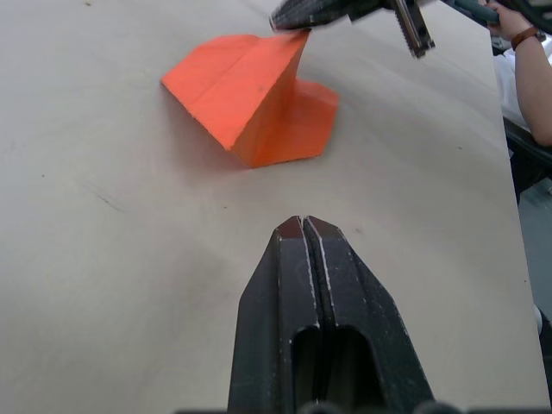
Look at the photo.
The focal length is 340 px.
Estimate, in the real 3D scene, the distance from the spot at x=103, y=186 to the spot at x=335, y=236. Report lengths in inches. 4.7 in
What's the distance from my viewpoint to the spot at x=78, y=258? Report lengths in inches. 5.0 in
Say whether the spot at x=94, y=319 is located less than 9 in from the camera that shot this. yes
